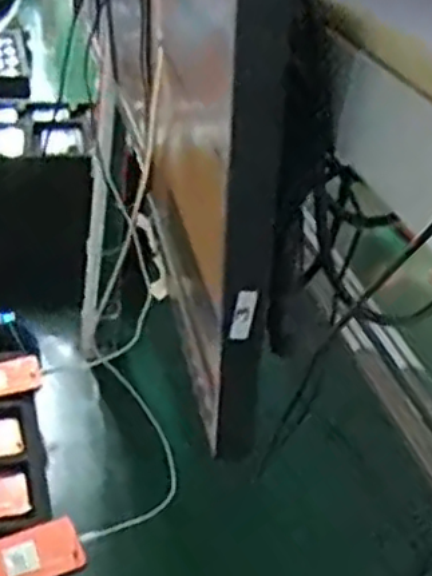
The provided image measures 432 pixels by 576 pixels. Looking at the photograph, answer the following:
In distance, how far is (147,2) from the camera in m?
0.680

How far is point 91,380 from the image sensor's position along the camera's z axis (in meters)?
1.280

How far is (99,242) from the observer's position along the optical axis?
4.170 feet

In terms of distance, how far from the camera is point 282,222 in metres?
0.467

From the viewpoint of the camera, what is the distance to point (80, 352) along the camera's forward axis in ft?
4.555

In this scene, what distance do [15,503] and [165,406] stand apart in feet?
1.066

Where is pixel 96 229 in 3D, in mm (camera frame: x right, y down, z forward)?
(-183, -89, 1269)

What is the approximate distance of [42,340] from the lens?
1.408 meters

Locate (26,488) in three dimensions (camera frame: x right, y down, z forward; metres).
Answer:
(-0.235, 0.248, 0.992)

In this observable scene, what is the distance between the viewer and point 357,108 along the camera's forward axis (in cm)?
43.8

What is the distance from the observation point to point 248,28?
1.281ft

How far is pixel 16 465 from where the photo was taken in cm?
102.4

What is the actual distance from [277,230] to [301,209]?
18mm

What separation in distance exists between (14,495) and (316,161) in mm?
685

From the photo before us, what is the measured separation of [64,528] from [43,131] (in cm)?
101.1

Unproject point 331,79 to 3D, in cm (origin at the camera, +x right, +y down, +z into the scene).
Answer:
(5.5, -10.1, 42.2)

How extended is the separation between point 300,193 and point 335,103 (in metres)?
0.052
